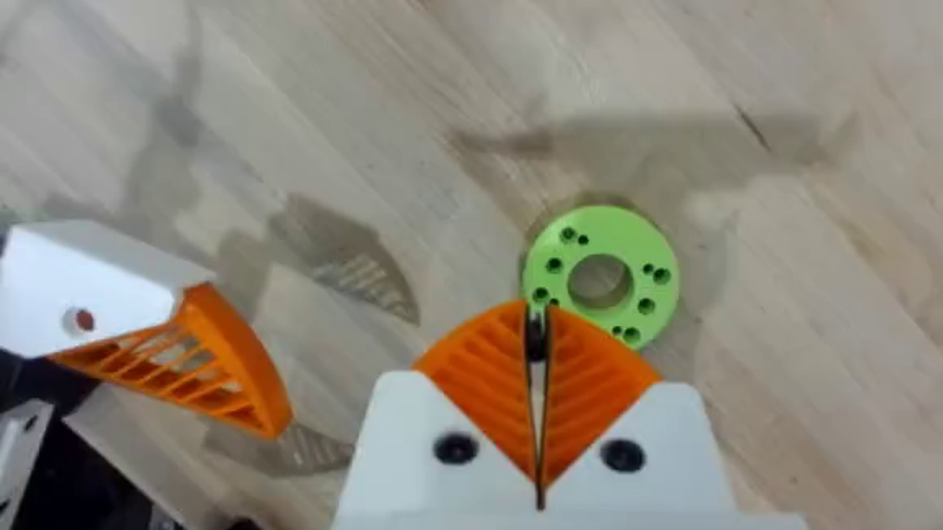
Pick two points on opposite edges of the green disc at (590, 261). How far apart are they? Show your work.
Actual size ≈ 8.6 cm
Edges: (538, 239), (677, 299)
Apparent size = √((677 − 538)² + (299 − 239)²) = 151 px
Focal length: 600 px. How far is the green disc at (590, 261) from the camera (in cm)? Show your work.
Depth = focal length × actual size / apparent size = 600 × 8.6 / 151 = 34.2 cm
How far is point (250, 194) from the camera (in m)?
0.355
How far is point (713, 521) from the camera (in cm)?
10.0
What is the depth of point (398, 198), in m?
0.351
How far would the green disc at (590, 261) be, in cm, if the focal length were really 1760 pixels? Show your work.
Depth = focal length × actual size / apparent size = 1760 × 8.6 / 151 = 100.2 cm
